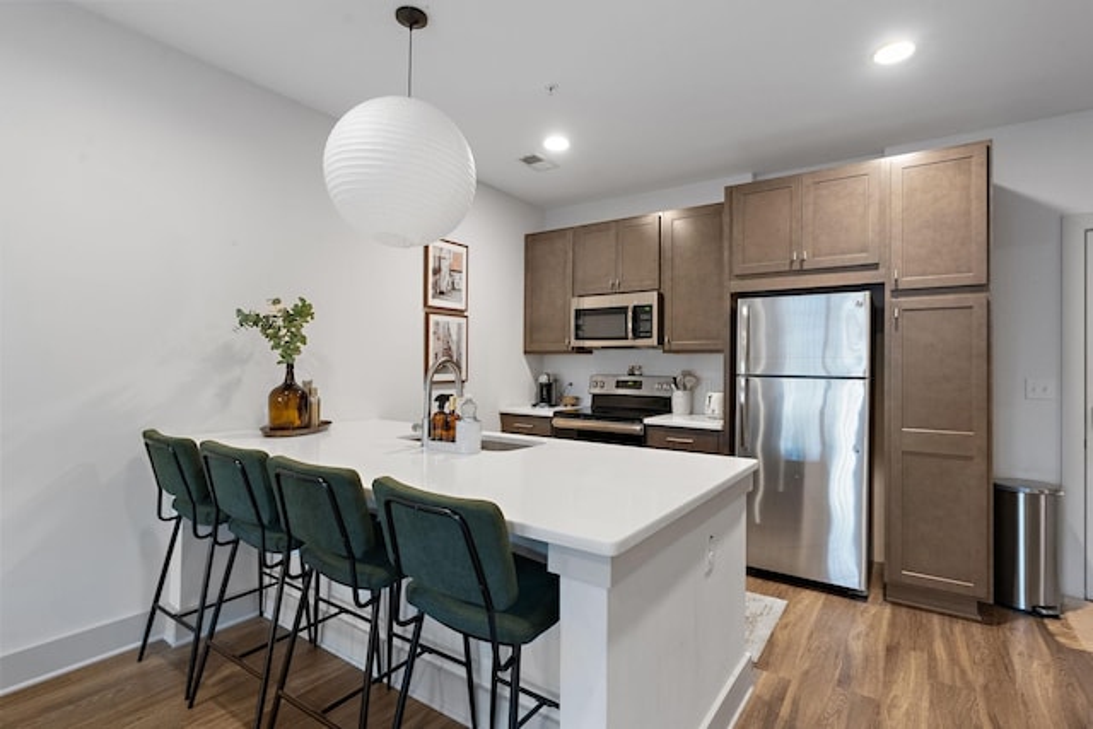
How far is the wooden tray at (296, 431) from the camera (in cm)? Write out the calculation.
Edge pixels: (260, 432), (330, 425)
Physical span: about 33.1 cm
Apparent span = sqrt((330 - 260)^2 + (432 - 425)^2) = 70 px
Focal length: about 540 px
Depth = focal length * physical span / apparent span = 540 * 33.1 / 70 = 255.3 cm
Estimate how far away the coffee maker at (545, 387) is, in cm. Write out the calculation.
Edge pixels: (547, 372), (547, 406)
Physical span: about 30.4 cm
Apparent span = 406 - 372 = 34 px
Depth = focal length * physical span / apparent span = 540 * 30.4 / 34 = 482.8 cm
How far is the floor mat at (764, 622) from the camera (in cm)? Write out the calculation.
Edge pixels: (768, 595), (753, 661)
Physical span: about 34.0 cm
Apparent span = sqrt((768 - 753)^2 + (661 - 595)^2) = 68 px
Depth = focal length * physical span / apparent span = 540 * 34.0 / 68 = 270.0 cm
